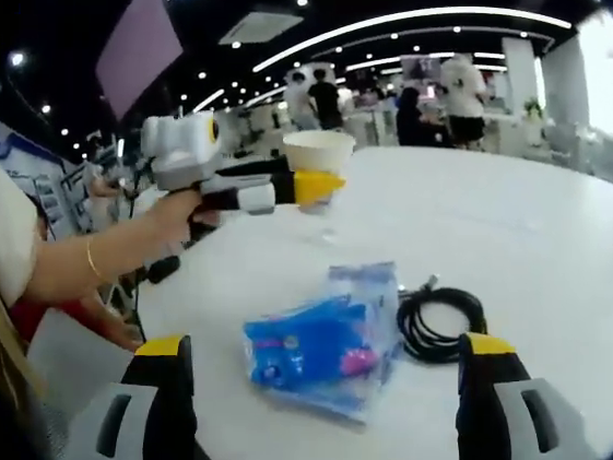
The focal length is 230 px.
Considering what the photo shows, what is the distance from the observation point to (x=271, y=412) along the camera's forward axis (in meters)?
0.18

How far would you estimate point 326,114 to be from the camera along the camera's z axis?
2.97 meters

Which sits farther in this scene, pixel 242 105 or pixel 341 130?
pixel 242 105

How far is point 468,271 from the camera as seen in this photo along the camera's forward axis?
27.4 cm

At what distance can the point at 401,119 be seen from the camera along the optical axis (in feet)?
6.96

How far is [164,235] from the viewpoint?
202 millimetres

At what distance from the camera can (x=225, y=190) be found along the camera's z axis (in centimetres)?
19.2

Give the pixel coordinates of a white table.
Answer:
(537, 231)

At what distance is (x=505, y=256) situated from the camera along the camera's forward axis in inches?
10.56

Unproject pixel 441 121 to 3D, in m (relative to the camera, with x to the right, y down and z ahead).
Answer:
(1.455, -1.208, 2.019)

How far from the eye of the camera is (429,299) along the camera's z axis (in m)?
0.25

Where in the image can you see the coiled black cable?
(441,323)

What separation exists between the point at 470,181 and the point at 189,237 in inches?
26.45

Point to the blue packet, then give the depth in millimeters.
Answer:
[313, 352], 210 millimeters

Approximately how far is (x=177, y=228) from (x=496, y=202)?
604mm

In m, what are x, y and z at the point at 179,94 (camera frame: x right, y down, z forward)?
(-2.784, -2.927, 3.825)

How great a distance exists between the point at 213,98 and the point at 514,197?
18.433 feet

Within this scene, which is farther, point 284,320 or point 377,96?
point 377,96

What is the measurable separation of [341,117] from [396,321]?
329.8 centimetres

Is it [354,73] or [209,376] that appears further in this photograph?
[354,73]
